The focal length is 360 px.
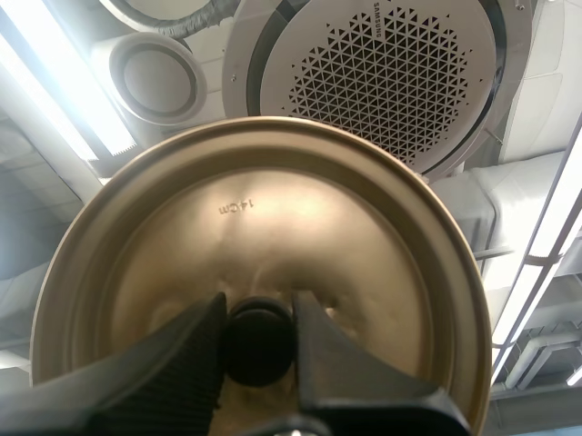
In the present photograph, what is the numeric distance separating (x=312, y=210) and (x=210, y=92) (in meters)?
1.317

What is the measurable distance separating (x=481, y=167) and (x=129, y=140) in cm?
197.9

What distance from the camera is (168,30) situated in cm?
112.8

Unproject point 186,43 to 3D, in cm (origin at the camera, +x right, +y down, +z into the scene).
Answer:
(-38.0, -59.8, 120.5)

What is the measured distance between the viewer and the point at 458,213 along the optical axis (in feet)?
6.636

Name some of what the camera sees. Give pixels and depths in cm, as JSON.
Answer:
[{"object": "lid", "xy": [274, 219], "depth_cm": 15.6}]

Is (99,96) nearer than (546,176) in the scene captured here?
Yes

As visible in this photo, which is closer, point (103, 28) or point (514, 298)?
point (103, 28)

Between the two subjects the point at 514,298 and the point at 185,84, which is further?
the point at 514,298

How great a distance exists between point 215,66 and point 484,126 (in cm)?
104.8

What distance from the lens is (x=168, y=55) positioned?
1098 mm

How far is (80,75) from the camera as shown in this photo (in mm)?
1129

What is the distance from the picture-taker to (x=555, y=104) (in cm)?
167.0

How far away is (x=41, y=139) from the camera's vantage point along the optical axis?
1.347 m

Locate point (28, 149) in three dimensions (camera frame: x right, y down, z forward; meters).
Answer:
(-1.093, -0.276, 1.423)

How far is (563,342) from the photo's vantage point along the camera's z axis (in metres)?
3.682

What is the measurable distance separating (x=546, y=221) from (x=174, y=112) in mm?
1820

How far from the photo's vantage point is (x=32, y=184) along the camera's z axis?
1.901 m
